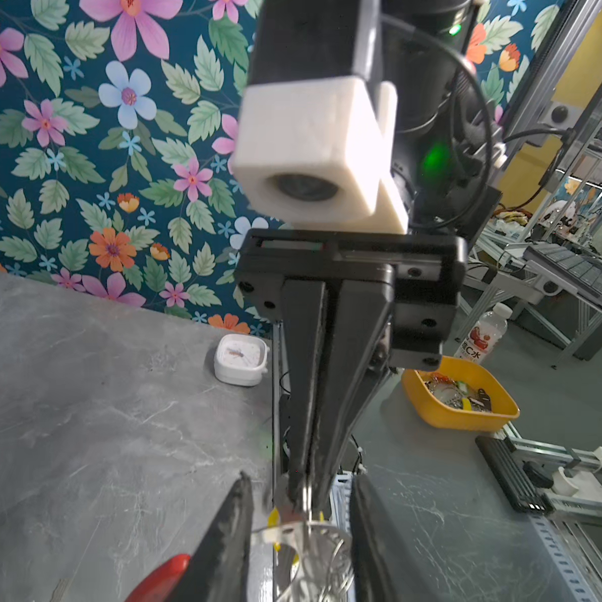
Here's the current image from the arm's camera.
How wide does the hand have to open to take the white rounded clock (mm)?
About 93 mm
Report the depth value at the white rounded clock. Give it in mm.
About 608 mm
